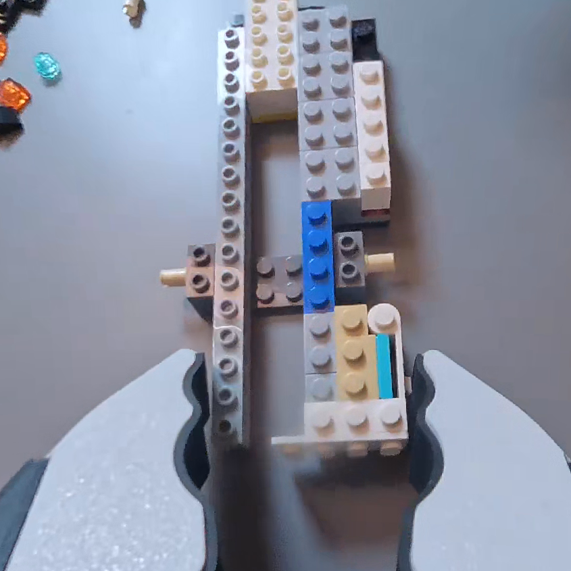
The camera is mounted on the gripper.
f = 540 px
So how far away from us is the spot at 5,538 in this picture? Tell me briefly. The spot at 5,538 lies at roughly 0.073 metres from the camera.
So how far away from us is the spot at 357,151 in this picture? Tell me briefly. The spot at 357,151 lies at roughly 0.164 metres from the camera.
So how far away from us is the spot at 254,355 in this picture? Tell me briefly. The spot at 254,355 lies at roughly 0.154 metres from the camera.
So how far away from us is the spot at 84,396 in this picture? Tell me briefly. The spot at 84,396 lies at roughly 0.156 metres from the camera.
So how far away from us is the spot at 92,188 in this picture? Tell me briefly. The spot at 92,188 lies at roughly 0.187 metres from the camera.
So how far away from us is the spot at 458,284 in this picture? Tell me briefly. The spot at 458,284 lies at roughly 0.154 metres from the camera.
